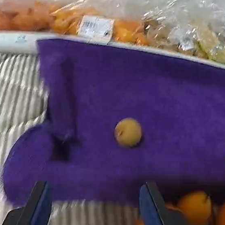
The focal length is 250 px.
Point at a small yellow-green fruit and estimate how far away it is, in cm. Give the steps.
Location: (127, 132)
Opposite edges: (128, 118), (128, 147)
Size in pixels = 147 − 118 = 29 px
Physical size ≈ 2.9 cm
Depth = focal length × physical size ÷ size in pixels = 250 × 2.9 ÷ 29 = 25.0 cm
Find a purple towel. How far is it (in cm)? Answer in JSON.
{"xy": [181, 103], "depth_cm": 32.4}
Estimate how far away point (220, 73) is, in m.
0.357
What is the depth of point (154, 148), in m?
0.261
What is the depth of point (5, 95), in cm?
28.7
